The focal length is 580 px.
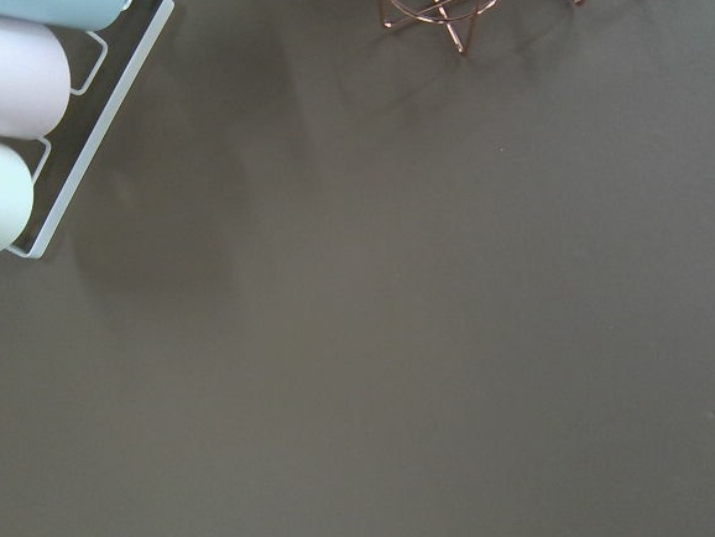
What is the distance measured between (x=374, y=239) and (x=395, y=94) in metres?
0.11

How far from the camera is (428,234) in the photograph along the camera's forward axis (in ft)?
1.34

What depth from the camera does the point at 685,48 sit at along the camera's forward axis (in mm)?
406

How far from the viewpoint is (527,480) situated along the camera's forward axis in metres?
0.39

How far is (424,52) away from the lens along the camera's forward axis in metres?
0.42

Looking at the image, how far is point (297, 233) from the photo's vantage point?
0.42 metres

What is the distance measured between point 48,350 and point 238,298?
0.15 meters

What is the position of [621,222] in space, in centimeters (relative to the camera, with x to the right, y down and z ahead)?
(18.1, -3.2, 40.0)

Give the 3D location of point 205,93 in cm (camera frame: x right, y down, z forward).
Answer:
(-11.4, -13.1, 43.0)

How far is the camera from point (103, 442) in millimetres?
416

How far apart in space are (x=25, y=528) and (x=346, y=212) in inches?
13.11

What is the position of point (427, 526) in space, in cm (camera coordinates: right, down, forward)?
(4.8, 17.7, 39.5)

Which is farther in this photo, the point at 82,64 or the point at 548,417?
the point at 82,64

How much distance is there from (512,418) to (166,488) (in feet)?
0.82

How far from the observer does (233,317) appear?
0.42m

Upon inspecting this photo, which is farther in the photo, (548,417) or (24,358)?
(24,358)

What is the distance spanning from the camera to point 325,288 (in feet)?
1.35

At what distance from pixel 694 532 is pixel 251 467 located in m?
0.30

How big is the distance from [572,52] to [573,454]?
0.917 feet

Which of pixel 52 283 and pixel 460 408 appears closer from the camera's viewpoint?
pixel 460 408

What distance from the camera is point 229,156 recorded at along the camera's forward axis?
42.5 centimetres
